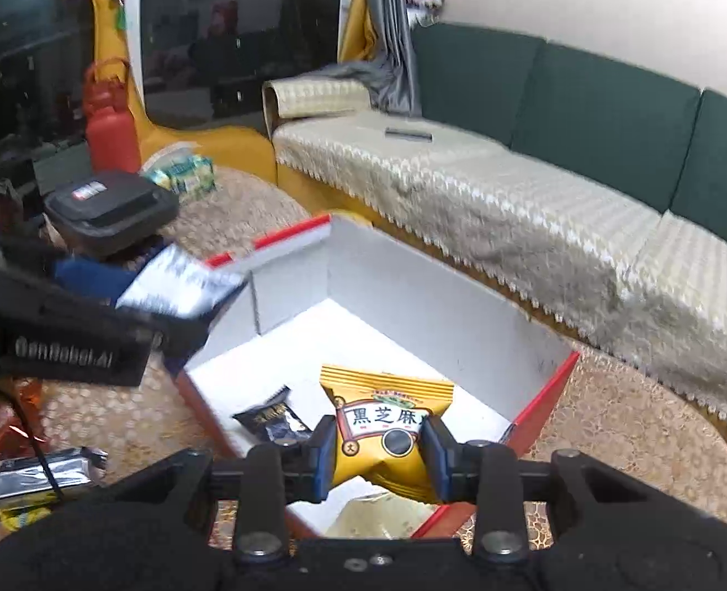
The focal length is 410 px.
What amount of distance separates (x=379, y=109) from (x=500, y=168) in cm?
77.6

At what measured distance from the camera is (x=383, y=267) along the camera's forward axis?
1.286 feet

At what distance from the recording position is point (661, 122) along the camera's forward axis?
1.004 metres

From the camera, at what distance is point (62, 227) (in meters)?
0.469

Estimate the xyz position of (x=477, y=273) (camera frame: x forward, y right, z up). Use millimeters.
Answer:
(1024, 291, 60)

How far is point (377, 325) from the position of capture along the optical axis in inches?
16.94

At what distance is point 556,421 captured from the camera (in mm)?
343

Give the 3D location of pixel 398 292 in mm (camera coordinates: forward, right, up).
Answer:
(388, 33, 3)

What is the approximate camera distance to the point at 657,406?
1.155 ft

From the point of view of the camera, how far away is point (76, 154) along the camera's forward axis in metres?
2.016

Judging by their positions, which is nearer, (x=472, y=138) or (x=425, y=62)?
(x=472, y=138)

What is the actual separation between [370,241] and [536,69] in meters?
1.343

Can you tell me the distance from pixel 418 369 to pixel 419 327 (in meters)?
0.041

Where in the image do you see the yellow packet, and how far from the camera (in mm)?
(386, 428), 133 mm

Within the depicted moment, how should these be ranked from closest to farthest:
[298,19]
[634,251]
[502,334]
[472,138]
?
[502,334] → [634,251] → [472,138] → [298,19]

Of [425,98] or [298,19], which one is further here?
[298,19]

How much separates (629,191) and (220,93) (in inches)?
71.19

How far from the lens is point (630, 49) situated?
3.510 ft
